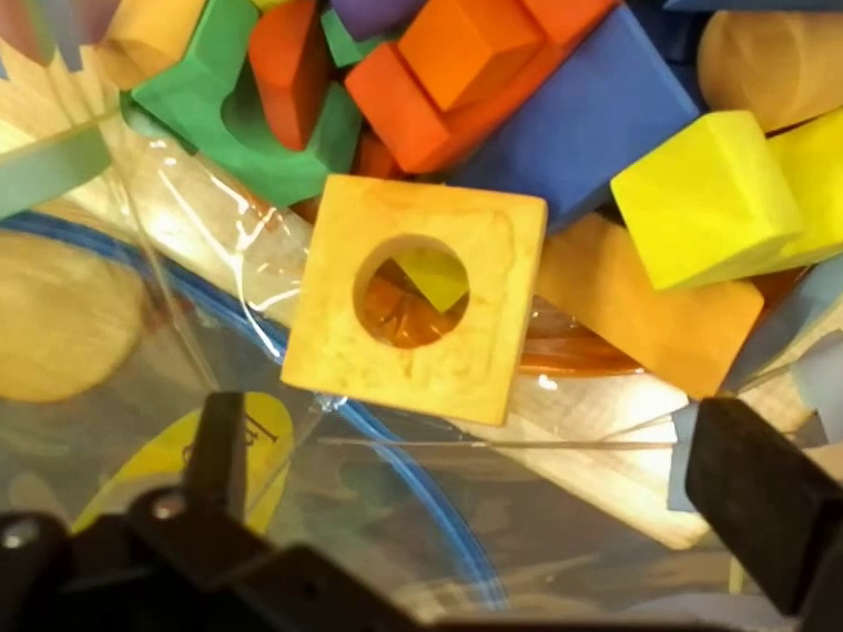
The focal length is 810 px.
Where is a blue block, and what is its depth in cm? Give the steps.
Location: (586, 115)
Edges: (536, 92), (617, 173)
Size in the image = sqrt((617 - 536)^2 + (173 - 92)^2) = 115 px
Physical size ≈ 3.5 cm
Depth = focal length * physical size / size in the image = 810 * 3.5 / 115 = 24.7 cm
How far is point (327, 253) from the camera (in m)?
0.28
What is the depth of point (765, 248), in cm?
21.4
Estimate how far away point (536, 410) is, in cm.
33.3
